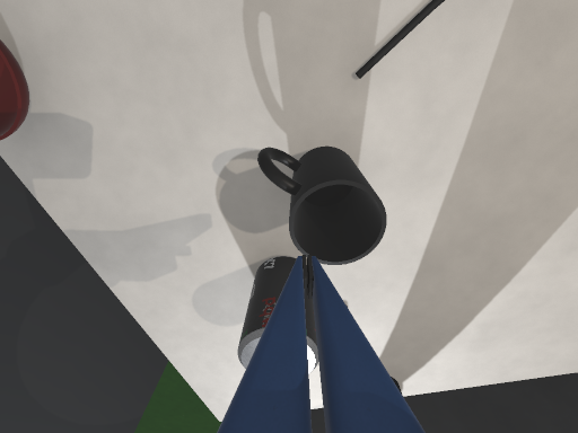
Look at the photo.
How far does the mug at pixel (327, 211) lie from the point of view of this shot? Answer: roughly 0.263 metres
What's the range from the camera to the spot at (238, 23)? Answer: roughly 0.209 metres
How far does the camera sit from the spot at (53, 208)? Answer: roughly 0.293 metres
Tell me the distance from the camera to the spot at (171, 19). Answer: roughly 0.210 metres
What's the range from the camera to the spot at (491, 281)? Answer: roughly 0.316 metres
Looking at this photo, is the spot at (169, 82) or the spot at (5, 431) farther from where the picture was taken? Answer: the spot at (5, 431)
How far from the camera would you say the spot at (94, 372) is? Answer: roughly 0.495 metres
